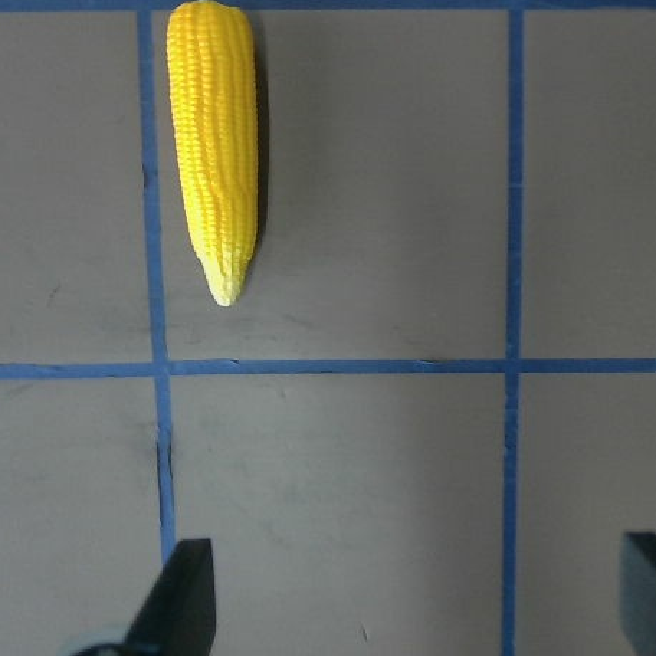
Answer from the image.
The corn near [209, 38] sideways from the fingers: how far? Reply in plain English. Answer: The arm's lateral step to align the jaws with the corn near [209, 38] is 0.100 meters to the left.
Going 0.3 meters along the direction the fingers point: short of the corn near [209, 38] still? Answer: no
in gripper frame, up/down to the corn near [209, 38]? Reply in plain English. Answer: In the wrist view, the vertical jog that puts the tool tip in line with the corn near [209, 38] is 0.193 meters up.
